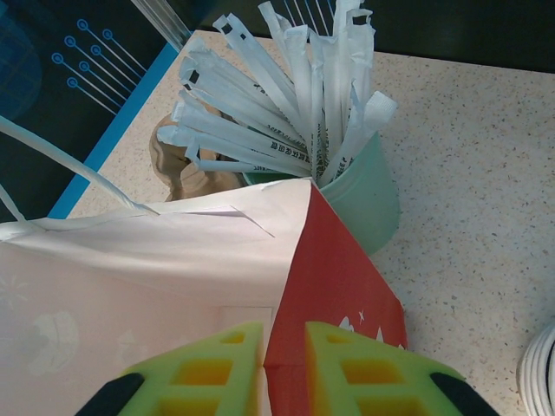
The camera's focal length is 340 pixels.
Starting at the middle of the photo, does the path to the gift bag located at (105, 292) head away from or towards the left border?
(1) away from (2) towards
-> 2
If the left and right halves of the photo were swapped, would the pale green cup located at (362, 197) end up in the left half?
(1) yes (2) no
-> 1
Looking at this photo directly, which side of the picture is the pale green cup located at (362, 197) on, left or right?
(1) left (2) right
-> 2
